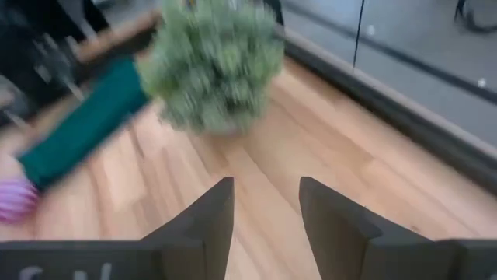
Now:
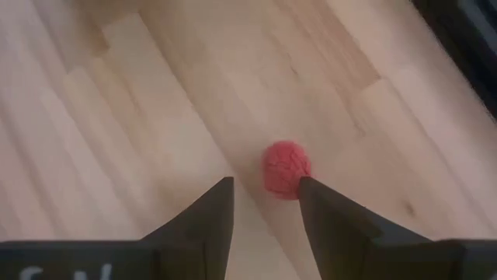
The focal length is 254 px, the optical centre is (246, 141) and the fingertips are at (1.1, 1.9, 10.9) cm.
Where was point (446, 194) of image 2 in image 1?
[441, 218]
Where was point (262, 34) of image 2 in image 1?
[303, 147]
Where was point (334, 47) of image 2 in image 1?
[343, 147]
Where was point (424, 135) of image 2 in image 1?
[412, 185]
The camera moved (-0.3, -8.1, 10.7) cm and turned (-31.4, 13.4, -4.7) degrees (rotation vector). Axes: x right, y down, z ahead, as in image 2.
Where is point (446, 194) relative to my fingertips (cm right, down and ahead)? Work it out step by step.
Same point in image 1: (441, 218)
Lens distortion: small
With the camera's turn undone = (441, 218) rotated by (31.4, -13.4, 4.7) degrees = (356, 85)
Shift in y = 85 - 194 = -109 px
Pixels from centre = 85 - 141 = -56 px
Depth = (focal length · move down - pixels from centre · move ahead) / shift = (254 · (-8.1) - (-56) · 10.7) / (-109) = (-2057.4 - (-599.2)) / (-109) = -1458.2 / (-109) = 13.4 cm
Right of the camera = (x - centre x) · depth / focal length = (446 - 246) · 13.4 / 254 = 10.6 cm
Down from the camera = (y - centre y) · depth / focal length = (194 - 141) · 13.4 / 254 = 2.8 cm
From the fingertips = (right, down, depth) - fingertips = (10.6, 2.8, 13.4) - (1.1, 1.9, 10.9) = (9.5, 0.9, 2.5) cm
Between the fingers? no
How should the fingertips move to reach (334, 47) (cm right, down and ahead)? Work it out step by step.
Same point in image 1: (343, 147)
Lens distortion: small
With the camera's turn undone = (343, 147) rotated by (31.4, -13.4, 4.7) degrees = (292, 5)
Shift in x = 292 - 334 = -42 px
Pixels from centre = 292 - 246 = 46 px
Depth = (focal length · move right - pixels from centre · move ahead) / shift = (254 · (-0.3) - 46 · 10.7) / (-42) = (-76.2 - 492.2) / (-42) = -568.4 / (-42) = 13.5 cm
Right of the camera = (x - centre x) · depth / focal length = (334 - 246) · 13.5 / 254 = 4.7 cm
Down from the camera = (y - centre y) · depth / focal length = (47 - 141) · 13.5 / 254 = -5.0 cm
From the fingertips = (right, down, depth) - fingertips = (4.7, -5.0, 13.5) - (1.1, 1.9, 10.9) = (3.6, -6.9, 2.6) cm
Between the fingers? no
